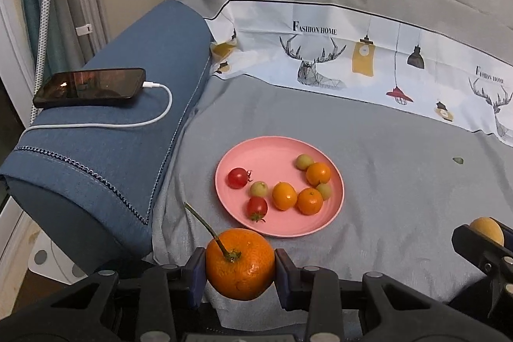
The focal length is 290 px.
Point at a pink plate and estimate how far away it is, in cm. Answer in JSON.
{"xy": [269, 157], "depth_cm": 48.5}
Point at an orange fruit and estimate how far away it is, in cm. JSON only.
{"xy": [311, 199], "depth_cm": 40.3}
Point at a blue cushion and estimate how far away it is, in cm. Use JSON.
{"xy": [110, 173], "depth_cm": 29.7}
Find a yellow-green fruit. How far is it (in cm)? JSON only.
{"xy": [483, 225], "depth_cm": 13.1}
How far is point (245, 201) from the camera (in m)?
0.427
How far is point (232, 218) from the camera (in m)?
0.404
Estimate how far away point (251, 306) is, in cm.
33.7
